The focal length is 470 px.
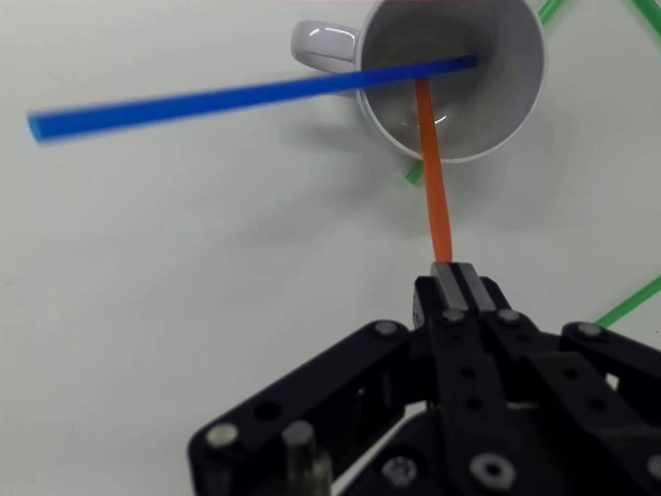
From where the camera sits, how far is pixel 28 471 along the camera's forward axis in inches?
15.21

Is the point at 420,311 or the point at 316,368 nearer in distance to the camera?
the point at 316,368

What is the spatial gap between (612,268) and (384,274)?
17.4 centimetres

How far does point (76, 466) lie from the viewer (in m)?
0.39

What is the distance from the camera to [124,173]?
12.97 inches

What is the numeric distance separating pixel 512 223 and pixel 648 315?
0.451 feet

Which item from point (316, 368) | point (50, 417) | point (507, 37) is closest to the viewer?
point (316, 368)

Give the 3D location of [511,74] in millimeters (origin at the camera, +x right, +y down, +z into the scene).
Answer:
(100, -96, 255)

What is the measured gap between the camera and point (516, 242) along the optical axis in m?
0.34

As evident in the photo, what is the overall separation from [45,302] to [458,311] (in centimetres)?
33.0

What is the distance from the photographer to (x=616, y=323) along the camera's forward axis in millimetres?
357

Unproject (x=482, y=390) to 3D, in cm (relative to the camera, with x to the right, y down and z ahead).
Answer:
(2.9, 2.7, 8.8)

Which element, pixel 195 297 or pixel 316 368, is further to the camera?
pixel 195 297

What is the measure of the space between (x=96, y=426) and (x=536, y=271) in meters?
0.36

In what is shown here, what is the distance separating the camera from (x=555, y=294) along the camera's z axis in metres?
0.35

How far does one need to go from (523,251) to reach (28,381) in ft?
1.25

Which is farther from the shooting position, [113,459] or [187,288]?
[113,459]

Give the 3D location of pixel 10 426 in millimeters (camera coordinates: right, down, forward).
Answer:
(-243, 136, 376)

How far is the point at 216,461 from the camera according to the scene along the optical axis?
8.2 cm

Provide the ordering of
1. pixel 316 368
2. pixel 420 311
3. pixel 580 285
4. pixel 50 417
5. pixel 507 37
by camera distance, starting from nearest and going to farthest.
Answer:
pixel 316 368 → pixel 420 311 → pixel 507 37 → pixel 580 285 → pixel 50 417

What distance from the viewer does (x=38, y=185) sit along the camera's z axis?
1.089ft

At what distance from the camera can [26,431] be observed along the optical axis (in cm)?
37.8

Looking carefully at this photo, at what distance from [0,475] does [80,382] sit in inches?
4.20
